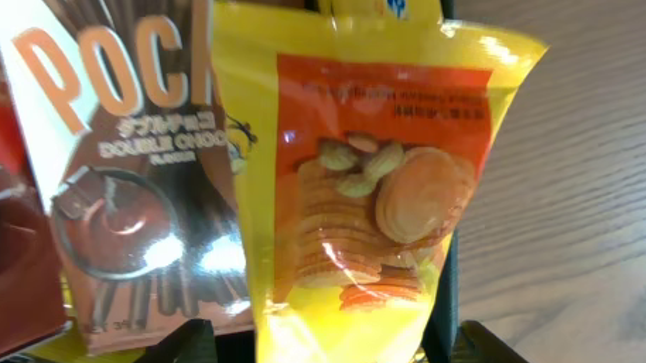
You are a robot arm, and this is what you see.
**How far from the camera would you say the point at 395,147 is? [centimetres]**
9.5

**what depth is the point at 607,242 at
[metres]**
0.242

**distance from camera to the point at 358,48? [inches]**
3.5

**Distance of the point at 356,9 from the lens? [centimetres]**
10.5

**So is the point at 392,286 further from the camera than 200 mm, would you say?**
no

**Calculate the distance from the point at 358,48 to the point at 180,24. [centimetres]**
4.8

